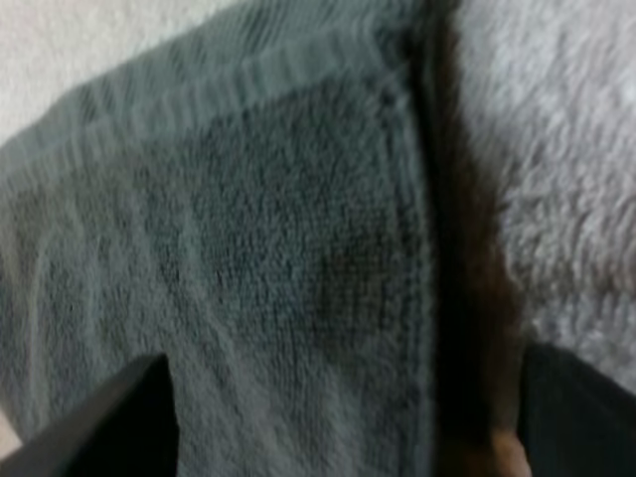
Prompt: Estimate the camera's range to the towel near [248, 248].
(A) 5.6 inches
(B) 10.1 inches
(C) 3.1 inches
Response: A

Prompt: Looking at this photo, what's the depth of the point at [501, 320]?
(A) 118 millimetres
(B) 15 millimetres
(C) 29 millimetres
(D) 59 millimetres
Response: A

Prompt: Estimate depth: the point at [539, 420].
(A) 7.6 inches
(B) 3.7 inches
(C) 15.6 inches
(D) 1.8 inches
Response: B

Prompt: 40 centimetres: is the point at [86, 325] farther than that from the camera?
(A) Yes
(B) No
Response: B

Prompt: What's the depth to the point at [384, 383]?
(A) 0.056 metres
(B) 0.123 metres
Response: B

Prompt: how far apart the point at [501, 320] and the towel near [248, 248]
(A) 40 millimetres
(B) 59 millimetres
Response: B

